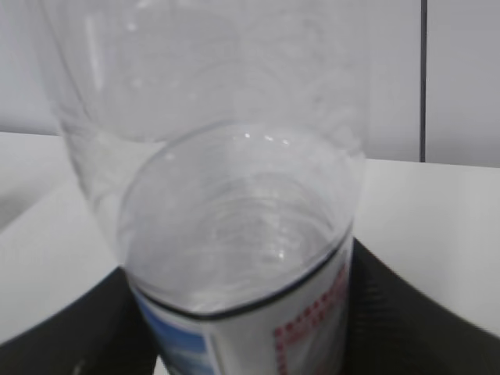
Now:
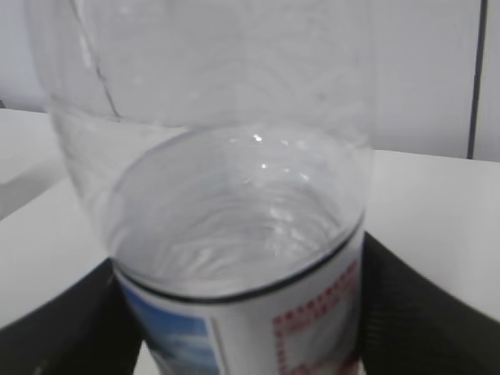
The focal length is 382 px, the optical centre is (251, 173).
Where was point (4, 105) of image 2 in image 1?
out of view
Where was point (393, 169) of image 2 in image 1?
[351, 178]
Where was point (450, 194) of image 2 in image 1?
[400, 200]
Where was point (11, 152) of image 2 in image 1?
out of view
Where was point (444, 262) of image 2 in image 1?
[393, 262]
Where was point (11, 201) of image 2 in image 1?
out of view
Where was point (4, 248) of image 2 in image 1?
out of view
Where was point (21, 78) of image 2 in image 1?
out of view
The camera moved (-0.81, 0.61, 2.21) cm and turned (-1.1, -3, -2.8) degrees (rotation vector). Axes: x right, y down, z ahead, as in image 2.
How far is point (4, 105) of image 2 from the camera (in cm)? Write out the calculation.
Same point in image 1: out of view, so can't triangulate
Estimated depth ≈ 67.4 cm
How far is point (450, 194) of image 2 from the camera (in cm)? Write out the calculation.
Same point in image 1: (400, 200)
Lens distortion: small
Without the rotation = (400, 200) rotated by (1.1, 3, 2.8) degrees = (422, 201)
Parallax in x = 422 - 450 = -28 px
Pixels from centre = 422 - 251 = 171 px
Depth = (focal length * move right - pixels from centre * move ahead) / parallax = (382 * (-0.81) - 171 * 2.21) / (-28) = (-309.42 - 377.91) / (-28) = -687.33 / (-28) = 24.5 cm
